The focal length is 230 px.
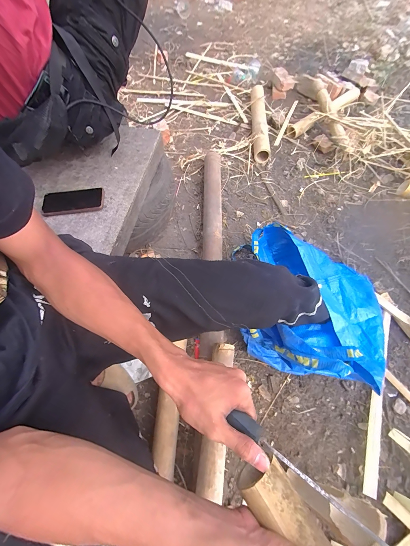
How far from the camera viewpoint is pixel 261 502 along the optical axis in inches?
9.84

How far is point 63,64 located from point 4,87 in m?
0.127

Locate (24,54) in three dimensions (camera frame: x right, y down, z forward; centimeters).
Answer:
(-34.1, -41.2, 43.3)

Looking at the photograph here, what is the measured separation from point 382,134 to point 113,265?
53.62 inches

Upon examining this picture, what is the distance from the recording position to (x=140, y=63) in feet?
4.583

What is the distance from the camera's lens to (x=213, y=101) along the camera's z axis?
4.085 feet

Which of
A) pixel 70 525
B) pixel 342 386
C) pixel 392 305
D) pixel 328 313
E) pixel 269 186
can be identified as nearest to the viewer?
pixel 70 525

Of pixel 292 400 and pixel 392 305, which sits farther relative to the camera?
pixel 392 305

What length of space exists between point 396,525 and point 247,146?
4.403ft

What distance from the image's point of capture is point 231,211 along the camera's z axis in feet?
3.164

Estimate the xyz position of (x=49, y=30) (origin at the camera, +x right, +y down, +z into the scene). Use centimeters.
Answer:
(-30.4, -47.8, 45.1)

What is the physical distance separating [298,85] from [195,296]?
151.0cm

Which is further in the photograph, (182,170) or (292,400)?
(182,170)

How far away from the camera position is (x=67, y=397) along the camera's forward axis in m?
0.351

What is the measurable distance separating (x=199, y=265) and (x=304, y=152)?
103.1 centimetres

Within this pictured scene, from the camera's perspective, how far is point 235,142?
109.1 centimetres

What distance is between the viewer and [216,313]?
36.2cm

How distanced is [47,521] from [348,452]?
2.364 ft

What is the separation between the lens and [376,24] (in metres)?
1.644

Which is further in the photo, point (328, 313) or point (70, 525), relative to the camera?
point (328, 313)

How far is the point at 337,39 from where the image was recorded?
1.547 meters

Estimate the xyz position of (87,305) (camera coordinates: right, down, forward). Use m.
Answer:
(-0.158, 0.043, 0.308)

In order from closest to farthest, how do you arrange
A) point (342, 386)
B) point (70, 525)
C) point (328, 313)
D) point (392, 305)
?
point (70, 525), point (328, 313), point (342, 386), point (392, 305)
